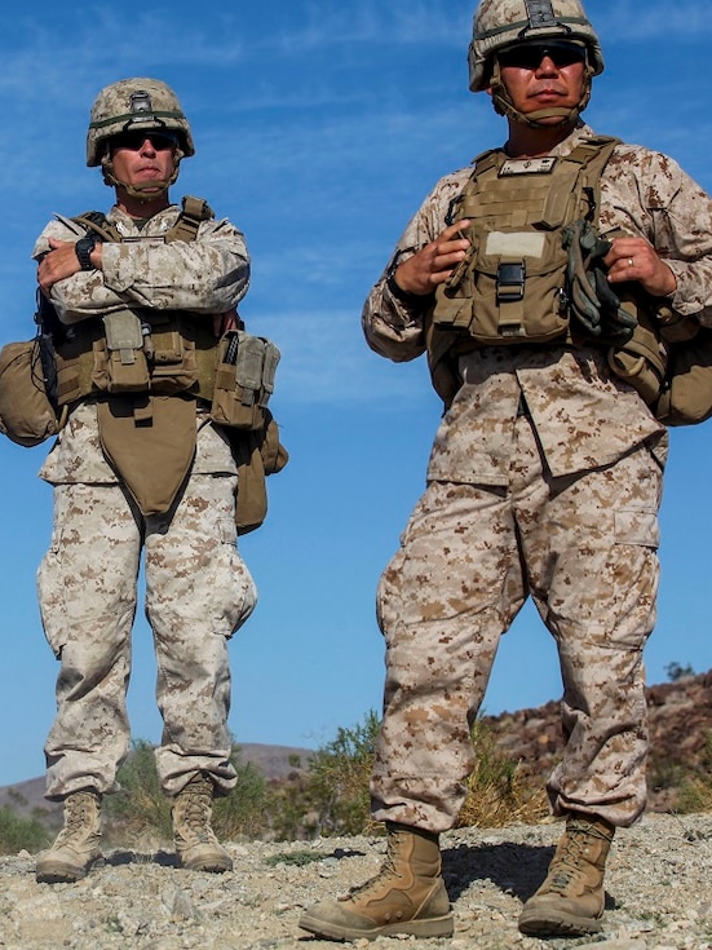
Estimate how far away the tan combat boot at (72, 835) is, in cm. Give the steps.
Edges: (97, 793), (56, 883)
True size ≈ 40.0 cm
Size in the image = sqrt((97 - 56)^2 + (883 - 793)^2) = 99 px
Focal length ≈ 1810 px
Depth = focal length * true size / size in the image = 1810 * 40.0 / 99 = 731.3 cm
